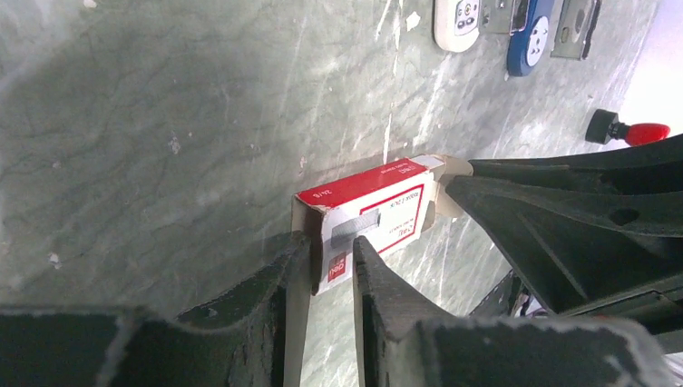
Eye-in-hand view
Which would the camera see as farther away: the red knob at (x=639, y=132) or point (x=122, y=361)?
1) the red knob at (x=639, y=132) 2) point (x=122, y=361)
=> 1
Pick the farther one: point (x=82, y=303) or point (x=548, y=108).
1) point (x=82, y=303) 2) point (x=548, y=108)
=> 2
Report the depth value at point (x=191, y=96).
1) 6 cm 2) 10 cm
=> 2
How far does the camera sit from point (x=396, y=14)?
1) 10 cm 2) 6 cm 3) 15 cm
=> 3
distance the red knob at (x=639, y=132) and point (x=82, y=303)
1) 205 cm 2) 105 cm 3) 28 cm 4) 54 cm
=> 4
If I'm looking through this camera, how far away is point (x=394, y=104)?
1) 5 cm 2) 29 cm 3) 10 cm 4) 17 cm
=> 4
